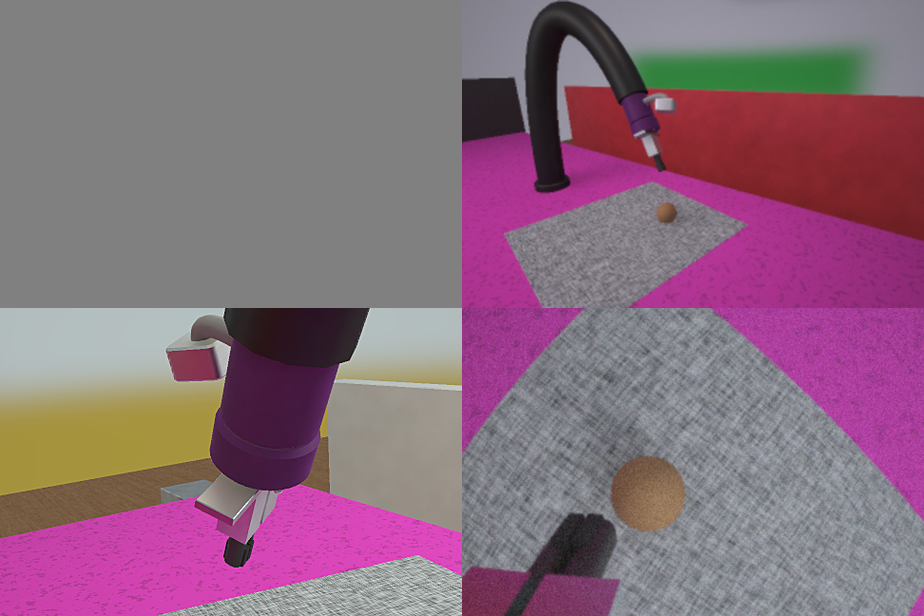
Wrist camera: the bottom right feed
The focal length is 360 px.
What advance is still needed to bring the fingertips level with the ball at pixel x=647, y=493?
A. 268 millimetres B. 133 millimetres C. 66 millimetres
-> C.
